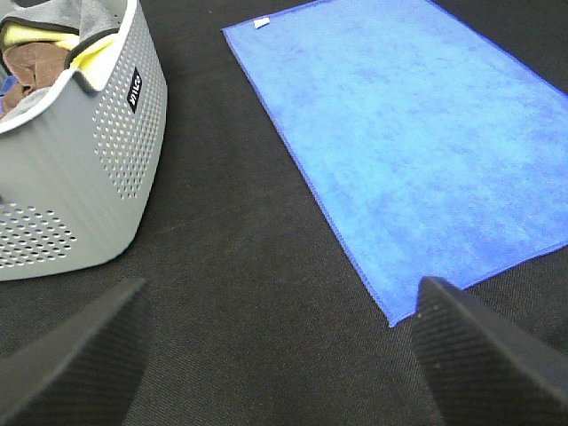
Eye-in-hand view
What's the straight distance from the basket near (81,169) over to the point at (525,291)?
approximately 391 mm
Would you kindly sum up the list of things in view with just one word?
Laundry
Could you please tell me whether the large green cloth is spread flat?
It's spread flat, but it's blue.
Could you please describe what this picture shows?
A blue towel lies spread out on a dark surface near a grey plastic basket of cloths, with two blurry dark gripper tips at the bottom.
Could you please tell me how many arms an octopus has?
Eight arms
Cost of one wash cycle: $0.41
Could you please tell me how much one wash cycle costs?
One wash cycle costs $0.41.
